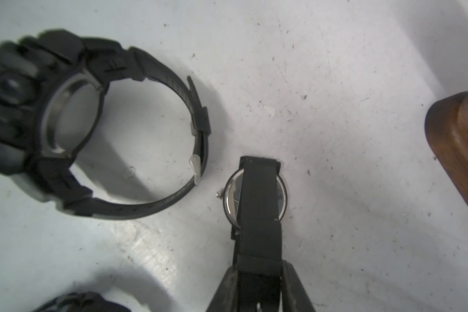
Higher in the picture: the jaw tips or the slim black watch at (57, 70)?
The slim black watch at (57, 70) is higher in the picture.
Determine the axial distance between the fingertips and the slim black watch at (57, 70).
The slim black watch at (57, 70) is 1cm ahead.
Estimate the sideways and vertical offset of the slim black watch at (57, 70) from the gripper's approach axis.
Go 7cm to the left and 9cm up.
